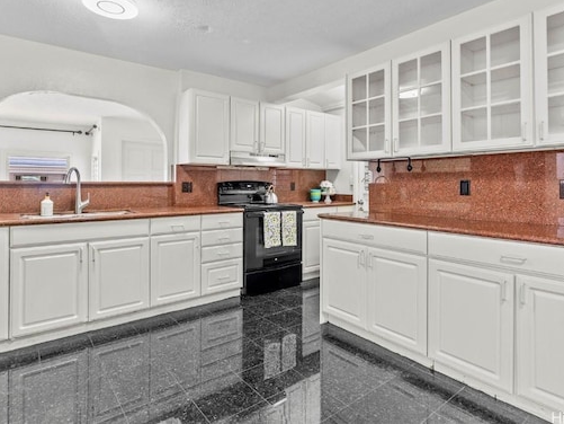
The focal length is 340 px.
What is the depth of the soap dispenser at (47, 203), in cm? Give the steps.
Edge pixels: (46, 192), (46, 216)
Actual span ≈ 19.9 cm
Span in pixels = 216 − 192 = 24 px
Depth = focal length × actual span / span in pixels = 340 × 19.9 / 24 = 281.9 cm
